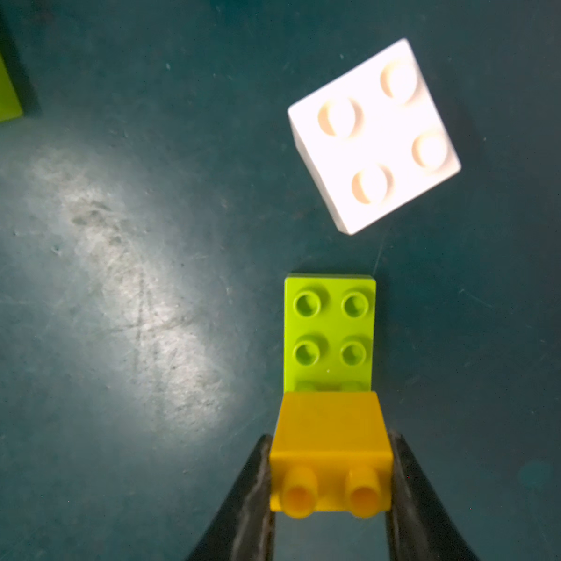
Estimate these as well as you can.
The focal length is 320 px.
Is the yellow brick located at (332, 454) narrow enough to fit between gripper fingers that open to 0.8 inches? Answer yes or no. no
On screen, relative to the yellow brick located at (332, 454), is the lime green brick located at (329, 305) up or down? up
